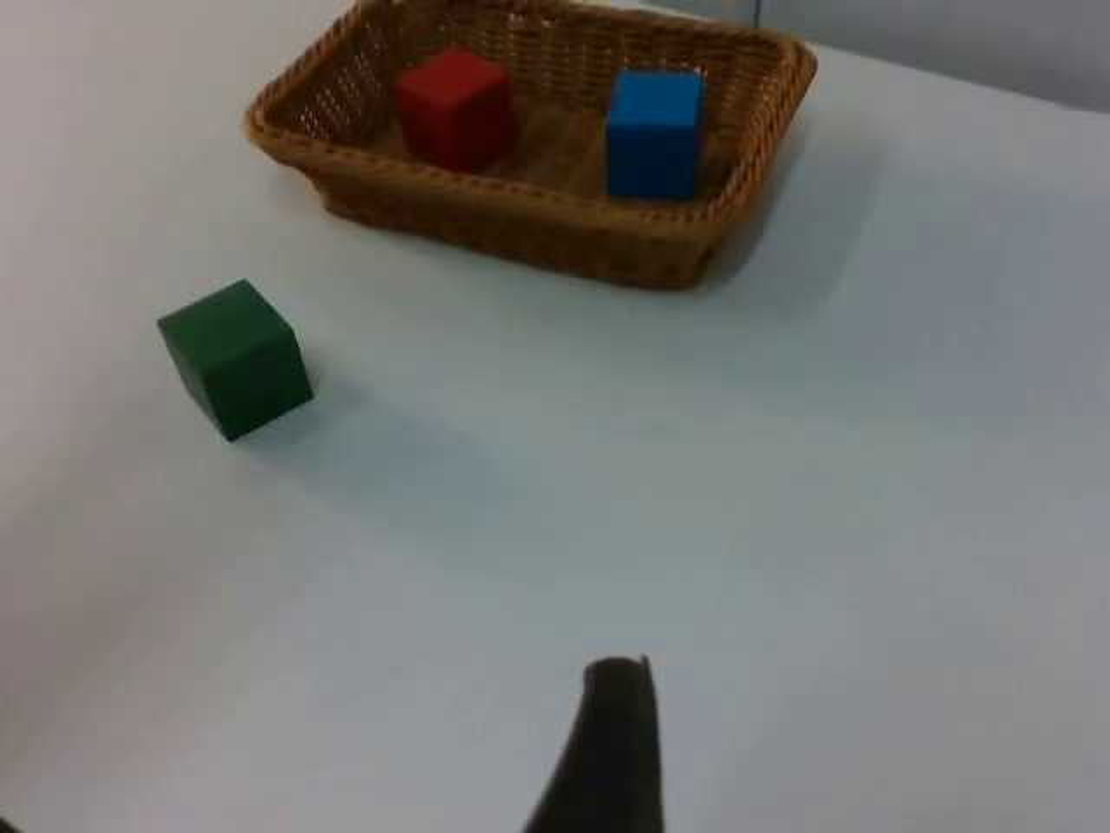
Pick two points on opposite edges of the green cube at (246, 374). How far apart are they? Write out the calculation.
Real size ≈ 6.7 cm
Edge pixels: (208, 298), (270, 420)
Size in pixels = √((270 - 208)² + (420 - 298)²) = 137 px
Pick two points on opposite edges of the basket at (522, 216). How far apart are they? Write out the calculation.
Real size ≈ 29.6 cm
Edge pixels: (265, 88), (768, 170)
Size in pixels = √((768 - 265)² + (170 - 88)²) = 510 px
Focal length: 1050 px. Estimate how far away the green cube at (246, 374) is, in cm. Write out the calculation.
Distance from the camera = focal length · real size / size in pixels = 1050 · 6.7 / 137 = 51.4 cm
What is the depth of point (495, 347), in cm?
56.1
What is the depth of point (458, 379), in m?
0.547
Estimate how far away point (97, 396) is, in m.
0.553
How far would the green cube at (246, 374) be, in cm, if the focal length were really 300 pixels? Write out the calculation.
Distance from the camera = focal length · real size / size in pixels = 300 · 6.7 / 137 = 14.7 cm
